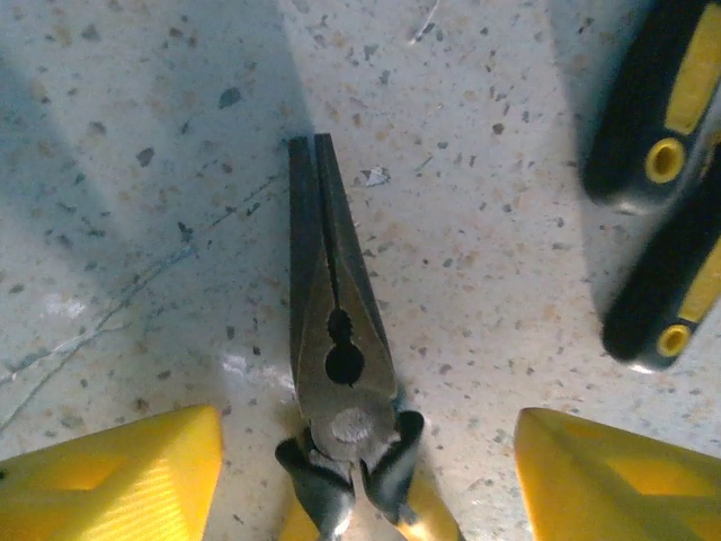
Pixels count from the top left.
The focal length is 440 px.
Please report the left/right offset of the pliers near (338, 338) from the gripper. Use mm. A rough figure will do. left by 6
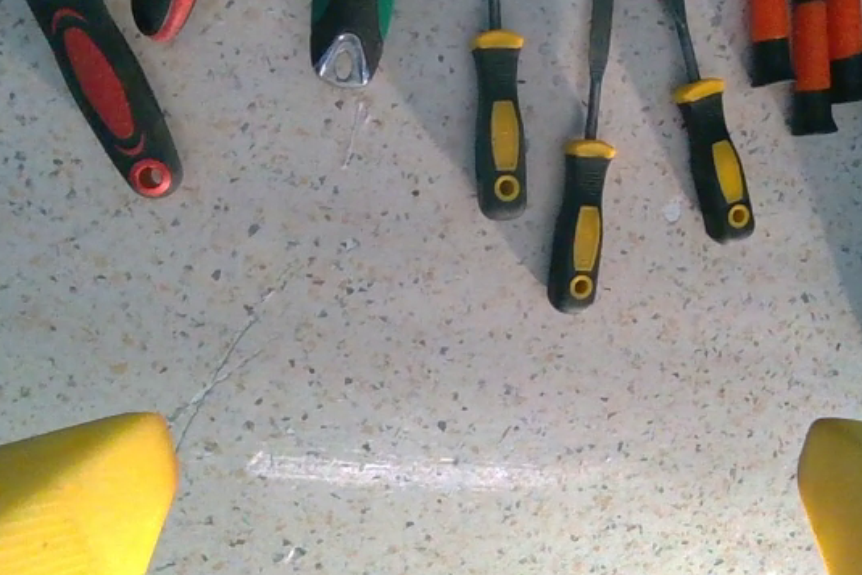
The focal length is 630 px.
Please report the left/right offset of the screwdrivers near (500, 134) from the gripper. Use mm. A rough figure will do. right by 4
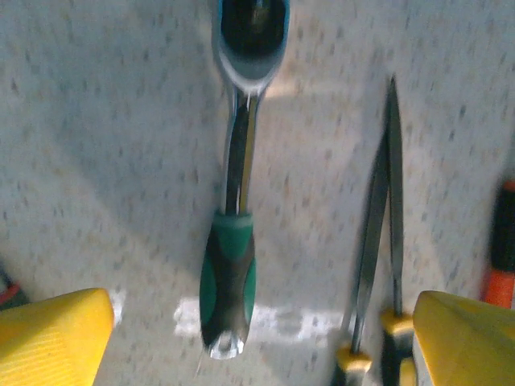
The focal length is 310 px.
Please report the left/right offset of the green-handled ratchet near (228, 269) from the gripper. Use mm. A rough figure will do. left by 13
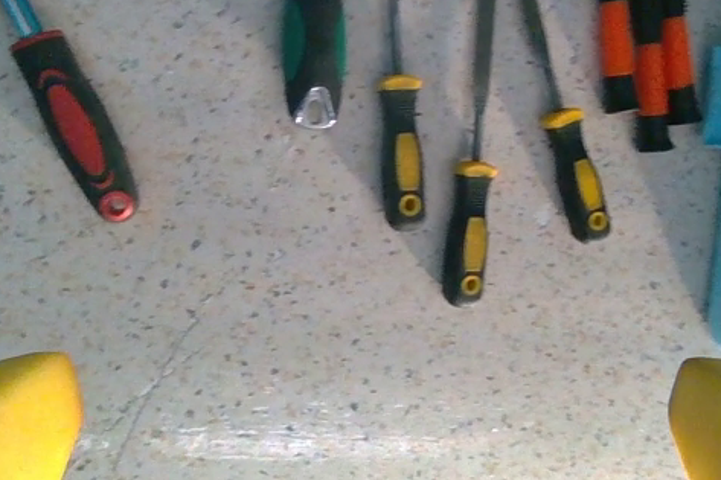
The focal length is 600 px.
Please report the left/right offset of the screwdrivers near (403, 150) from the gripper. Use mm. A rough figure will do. right by 11
